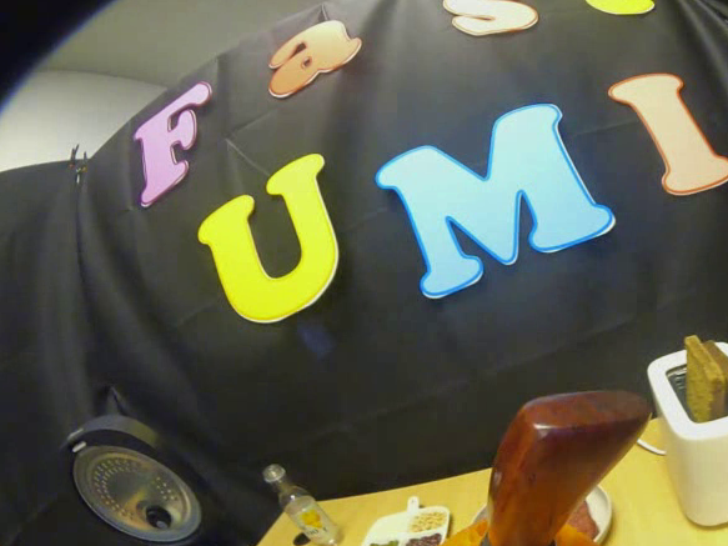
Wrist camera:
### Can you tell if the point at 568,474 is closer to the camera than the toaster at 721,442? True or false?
true

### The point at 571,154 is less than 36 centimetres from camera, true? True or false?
false

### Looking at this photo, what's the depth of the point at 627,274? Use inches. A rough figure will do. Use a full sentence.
The distance between the lens and the point at 627,274 is 22 inches.

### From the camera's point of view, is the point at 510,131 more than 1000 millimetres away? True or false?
false

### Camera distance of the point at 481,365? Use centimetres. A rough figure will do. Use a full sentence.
The distance from the camera to the point at 481,365 is 67 centimetres.

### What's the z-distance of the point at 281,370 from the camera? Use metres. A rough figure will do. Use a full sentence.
The distance between the lens and the point at 281,370 is 0.81 metres.

